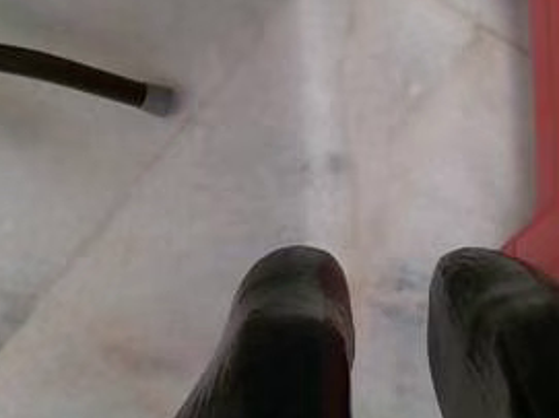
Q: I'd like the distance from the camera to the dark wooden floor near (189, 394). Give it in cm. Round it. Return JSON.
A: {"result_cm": null}
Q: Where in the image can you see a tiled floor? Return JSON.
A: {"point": [17, 246]}
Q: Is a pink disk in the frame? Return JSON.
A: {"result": false}
